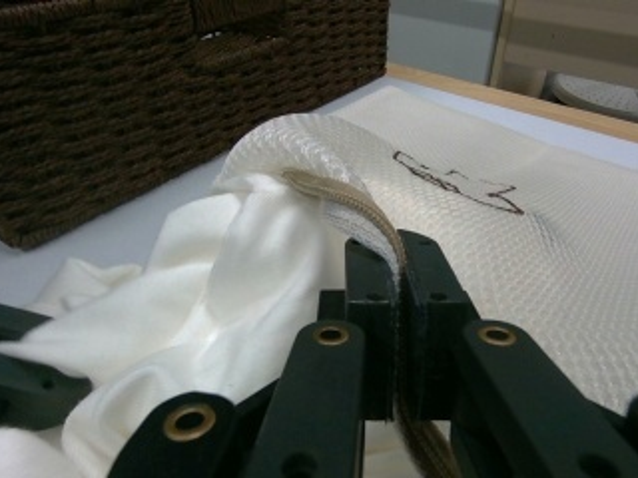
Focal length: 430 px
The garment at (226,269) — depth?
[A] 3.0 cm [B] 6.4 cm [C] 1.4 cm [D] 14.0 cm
D
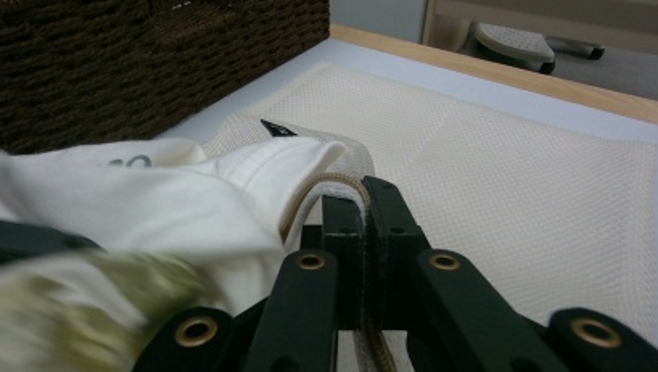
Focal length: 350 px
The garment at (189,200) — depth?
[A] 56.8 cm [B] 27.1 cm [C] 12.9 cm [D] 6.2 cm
C
